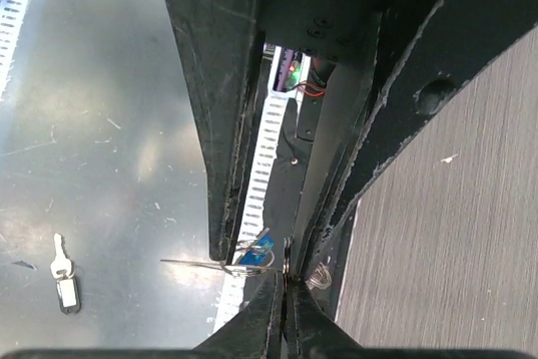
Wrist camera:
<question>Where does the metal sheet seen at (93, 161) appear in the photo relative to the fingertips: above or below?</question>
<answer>above</answer>
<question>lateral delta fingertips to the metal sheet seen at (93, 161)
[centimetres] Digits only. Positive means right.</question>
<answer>-25</answer>
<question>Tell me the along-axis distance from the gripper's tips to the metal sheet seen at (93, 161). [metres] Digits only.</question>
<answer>0.30</answer>
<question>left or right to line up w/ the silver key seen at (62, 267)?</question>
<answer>left</answer>
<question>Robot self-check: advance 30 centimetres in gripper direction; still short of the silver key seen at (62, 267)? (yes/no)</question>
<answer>no</answer>
